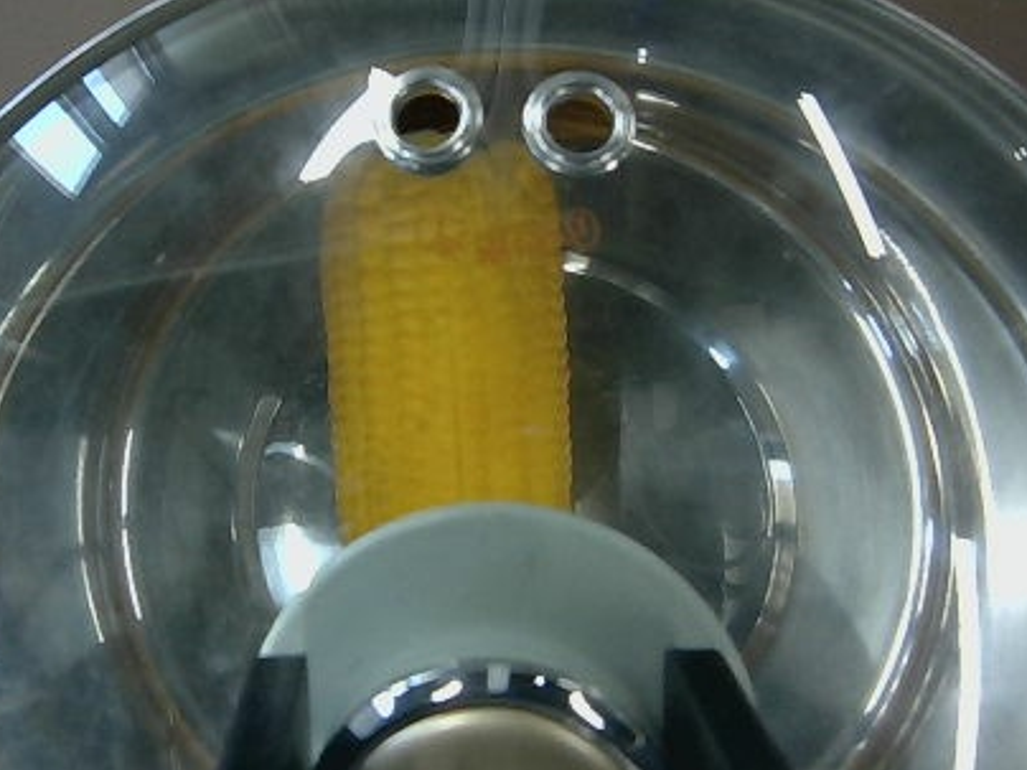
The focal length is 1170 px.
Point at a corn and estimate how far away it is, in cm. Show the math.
Location: (443, 280)
Edges: (328, 348), (564, 332)
Size in the image = sqrt((564 - 328)^2 + (348 - 332)^2) = 237 px
Physical size ≈ 4.7 cm
Distance from the camera = focal length * physical size / size in the image = 1170 * 4.7 / 237 = 23.2 cm
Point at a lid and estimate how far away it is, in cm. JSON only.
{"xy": [639, 229], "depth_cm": 24.0}
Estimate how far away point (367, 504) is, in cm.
23.4
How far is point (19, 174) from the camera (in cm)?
19.3
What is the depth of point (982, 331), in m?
0.197
